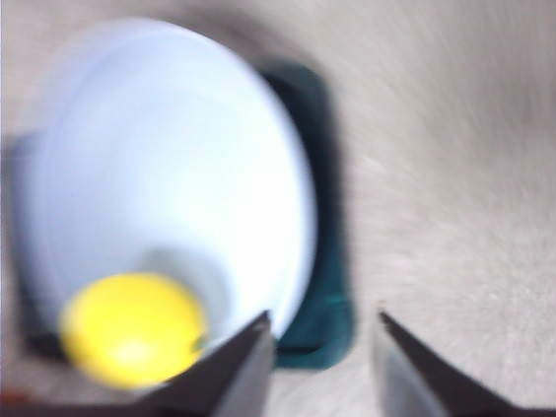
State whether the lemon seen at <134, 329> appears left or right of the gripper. Left.
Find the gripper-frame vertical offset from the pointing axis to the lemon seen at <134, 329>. Down 5.2 centimetres.
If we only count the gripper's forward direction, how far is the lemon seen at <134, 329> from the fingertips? 8.5 centimetres.
